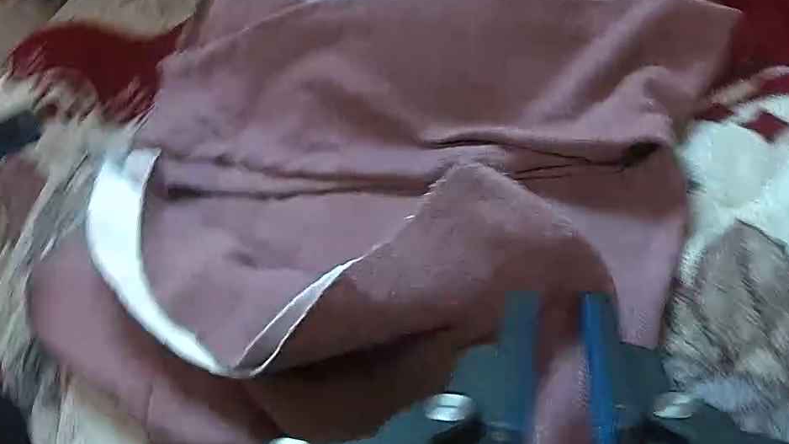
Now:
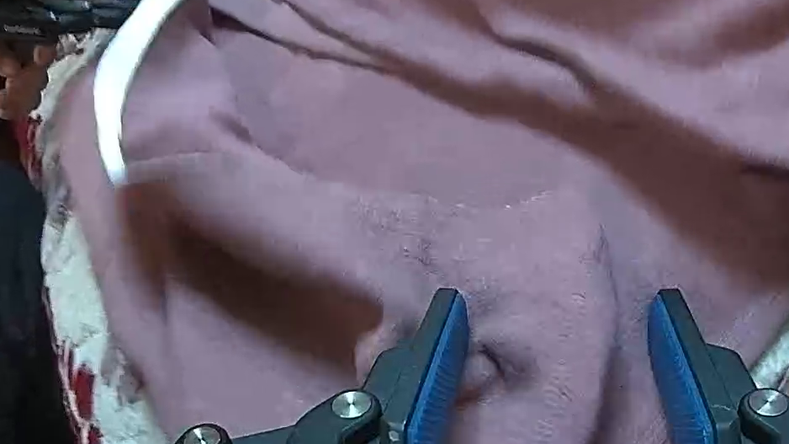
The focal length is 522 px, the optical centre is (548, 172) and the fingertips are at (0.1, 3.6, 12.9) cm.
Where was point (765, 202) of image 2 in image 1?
[643, 177]
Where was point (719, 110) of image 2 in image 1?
[595, 132]
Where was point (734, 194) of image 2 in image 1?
[620, 177]
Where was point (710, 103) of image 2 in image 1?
[590, 129]
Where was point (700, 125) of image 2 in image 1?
[587, 142]
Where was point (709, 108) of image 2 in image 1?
[589, 133]
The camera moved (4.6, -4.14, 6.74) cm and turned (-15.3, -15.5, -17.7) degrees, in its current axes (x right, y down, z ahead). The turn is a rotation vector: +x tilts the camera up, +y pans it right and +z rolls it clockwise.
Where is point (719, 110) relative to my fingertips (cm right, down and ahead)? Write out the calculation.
In image 1: (595, 132)
Lens distortion: small
Corrected for the turn = (595, 132) rotated by (15.3, 15.5, 17.7) degrees = (785, 21)
Parallax in y = 21 - 110 = -89 px
Pixels from centre = 21 - 172 = -151 px
Depth = (focal length * move down - pixels from centre * move ahead) / parallax = (522 * (-4.14) - (-151) * 6.74) / (-89) = (-2161.08 - (-1017.74)) / (-89) = -1143.34 / (-89) = 12.8 cm
Right of the camera: about 4.4 cm
Down from the camera: about -1.6 cm
From the fingertips = (right, down, depth) - fingertips = (4.4, -1.6, 12.8) - (0.1, 3.6, 12.9) = (4.3, -5.2, -0.1) cm
Between the fingers? no
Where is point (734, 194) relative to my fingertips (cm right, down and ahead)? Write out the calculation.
In image 1: (620, 177)
Lens distortion: small
Corrected for the turn = (620, 177) rotated by (15.3, 15.5, 17.7) degrees = (794, 79)
Parallax in y = 79 - 194 = -115 px
Pixels from centre = 79 - 172 = -93 px
Depth = (focal length * move down - pixels from centre * move ahead) / parallax = (522 * (-4.14) - (-93) * 6.74) / (-115) = (-2161.08 - (-626.82)) / (-115) = -1534.26 / (-115) = 13.3 cm
Right of the camera: about 5.0 cm
Down from the camera: about 0.6 cm
From the fingertips = (right, down, depth) - fingertips = (5.0, 0.6, 13.3) - (0.1, 3.6, 12.9) = (4.9, -3.0, 0.4) cm
Between the fingers? no
